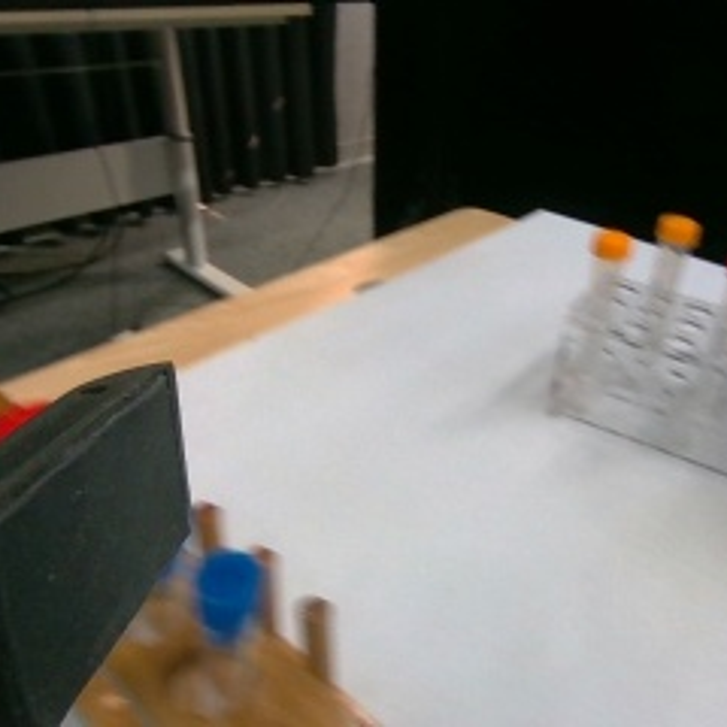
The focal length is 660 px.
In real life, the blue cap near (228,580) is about 0.02 m long.
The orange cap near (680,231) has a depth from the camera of 0.39 m.
